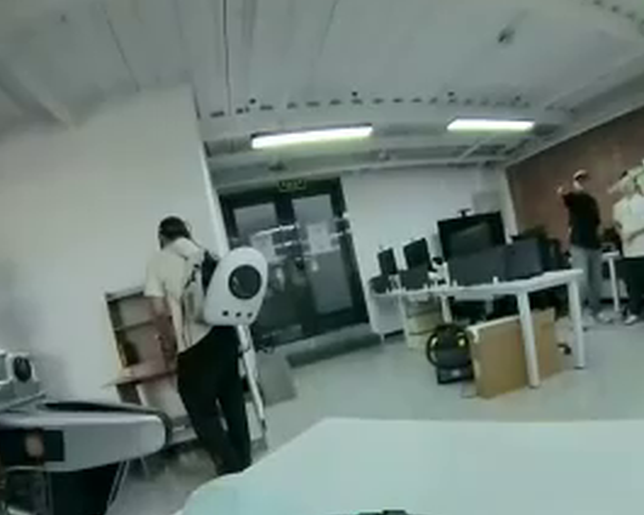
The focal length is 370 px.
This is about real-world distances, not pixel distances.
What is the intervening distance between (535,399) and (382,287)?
130.70 inches

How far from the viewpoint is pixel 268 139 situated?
3.567 meters

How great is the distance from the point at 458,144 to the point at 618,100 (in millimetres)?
2268

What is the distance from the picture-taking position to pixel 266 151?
4.679 meters

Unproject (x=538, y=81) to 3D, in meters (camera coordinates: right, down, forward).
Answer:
(2.448, -2.202, 3.851)

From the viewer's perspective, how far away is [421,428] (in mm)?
455

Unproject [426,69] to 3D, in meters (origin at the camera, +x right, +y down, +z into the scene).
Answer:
(0.987, -1.930, 3.546)

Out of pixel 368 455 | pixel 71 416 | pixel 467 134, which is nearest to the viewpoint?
pixel 71 416

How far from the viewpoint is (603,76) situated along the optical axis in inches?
135.99

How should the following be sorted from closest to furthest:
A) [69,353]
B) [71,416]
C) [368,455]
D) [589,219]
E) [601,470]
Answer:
[71,416], [601,470], [368,455], [69,353], [589,219]

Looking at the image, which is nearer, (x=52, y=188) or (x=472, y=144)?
(x=52, y=188)

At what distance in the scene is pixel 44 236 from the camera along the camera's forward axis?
9.343ft

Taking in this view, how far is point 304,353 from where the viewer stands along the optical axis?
17.436ft

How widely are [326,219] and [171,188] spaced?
2.871 m

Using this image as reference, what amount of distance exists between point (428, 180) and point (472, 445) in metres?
5.779

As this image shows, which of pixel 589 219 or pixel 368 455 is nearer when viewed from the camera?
pixel 368 455

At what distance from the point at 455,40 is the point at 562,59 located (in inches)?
53.46

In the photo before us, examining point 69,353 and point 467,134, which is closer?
point 69,353

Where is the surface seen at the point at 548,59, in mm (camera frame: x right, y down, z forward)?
(2263, -2204, 3351)

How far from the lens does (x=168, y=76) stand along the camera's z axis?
2975 millimetres

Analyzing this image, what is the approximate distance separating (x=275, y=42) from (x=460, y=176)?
398.7 cm

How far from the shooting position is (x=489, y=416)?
2014 mm

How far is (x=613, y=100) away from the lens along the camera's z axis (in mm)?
3873
